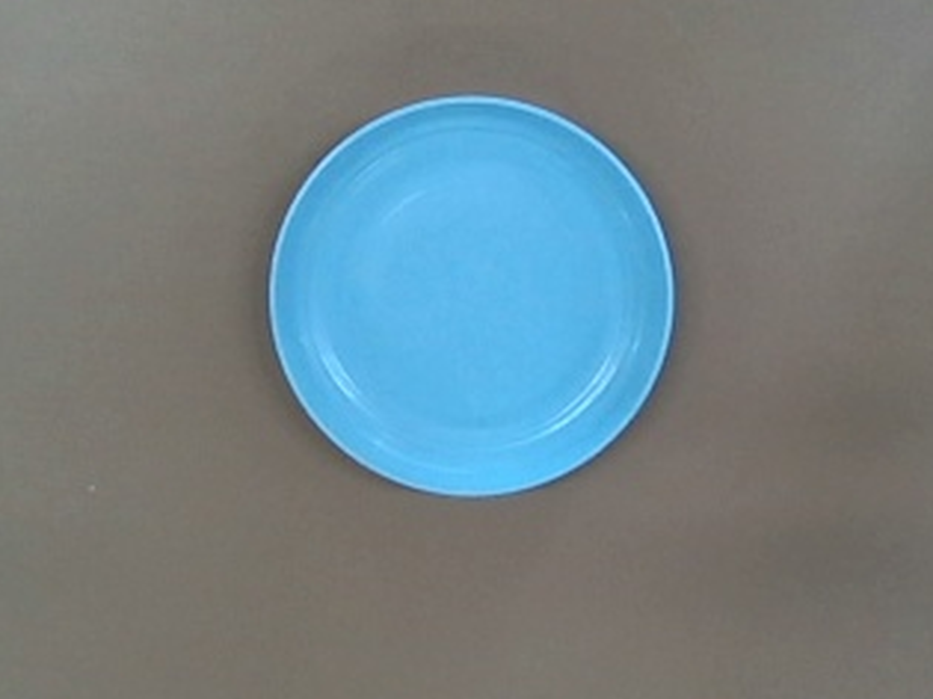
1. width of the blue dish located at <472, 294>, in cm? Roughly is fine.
Roughly 20 centimeters.
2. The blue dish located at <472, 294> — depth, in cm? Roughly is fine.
Roughly 58 centimeters.
